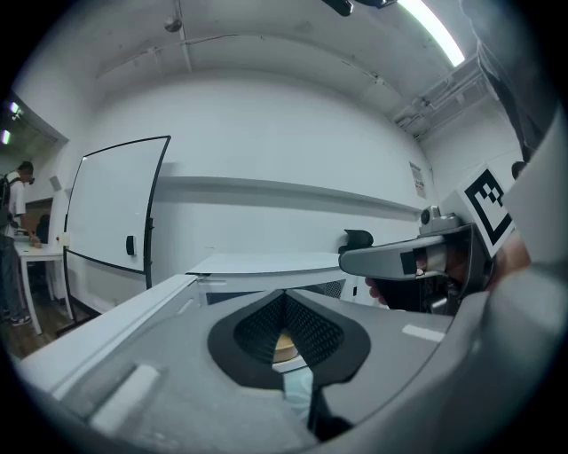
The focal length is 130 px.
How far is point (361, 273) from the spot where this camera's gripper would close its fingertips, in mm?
74

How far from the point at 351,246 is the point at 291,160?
2.821 ft

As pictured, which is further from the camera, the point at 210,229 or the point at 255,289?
the point at 210,229

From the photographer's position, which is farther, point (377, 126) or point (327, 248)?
point (377, 126)

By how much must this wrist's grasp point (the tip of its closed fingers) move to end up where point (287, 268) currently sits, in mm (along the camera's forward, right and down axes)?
(135, 0, 29)

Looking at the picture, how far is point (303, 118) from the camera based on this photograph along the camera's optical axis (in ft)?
3.60

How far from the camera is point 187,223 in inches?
35.74

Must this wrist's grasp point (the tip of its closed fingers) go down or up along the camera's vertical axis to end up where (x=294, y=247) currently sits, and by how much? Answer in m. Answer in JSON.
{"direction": "down", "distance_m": 0.133}

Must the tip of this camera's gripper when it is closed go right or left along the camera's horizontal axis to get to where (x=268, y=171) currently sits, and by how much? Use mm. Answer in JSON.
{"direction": "left", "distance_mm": 115}

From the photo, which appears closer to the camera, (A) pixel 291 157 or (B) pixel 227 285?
(B) pixel 227 285

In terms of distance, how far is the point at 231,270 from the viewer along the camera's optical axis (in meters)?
0.20

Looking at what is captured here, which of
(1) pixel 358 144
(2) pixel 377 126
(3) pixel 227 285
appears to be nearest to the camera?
(3) pixel 227 285

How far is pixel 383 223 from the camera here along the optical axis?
1326 millimetres

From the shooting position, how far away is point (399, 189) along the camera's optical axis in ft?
4.29

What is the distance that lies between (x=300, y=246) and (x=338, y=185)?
0.61 metres

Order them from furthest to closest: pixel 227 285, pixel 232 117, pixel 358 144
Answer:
pixel 358 144 > pixel 232 117 > pixel 227 285

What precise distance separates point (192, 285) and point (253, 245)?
86.8cm

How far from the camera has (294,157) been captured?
3.333 ft

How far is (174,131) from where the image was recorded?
31.93 inches

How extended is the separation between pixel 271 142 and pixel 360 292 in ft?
3.72

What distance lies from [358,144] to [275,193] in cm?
109.3

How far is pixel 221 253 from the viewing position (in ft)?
3.11

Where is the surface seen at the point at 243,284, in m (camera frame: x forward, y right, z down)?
(0.203, -0.064, 0.097)

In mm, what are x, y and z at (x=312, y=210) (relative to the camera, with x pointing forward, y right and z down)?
(1140, 260, -124)

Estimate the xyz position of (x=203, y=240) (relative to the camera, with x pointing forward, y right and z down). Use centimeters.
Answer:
(92.5, -59.9, 12.1)

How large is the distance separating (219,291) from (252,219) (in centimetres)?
85.6

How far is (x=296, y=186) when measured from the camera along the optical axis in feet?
3.37
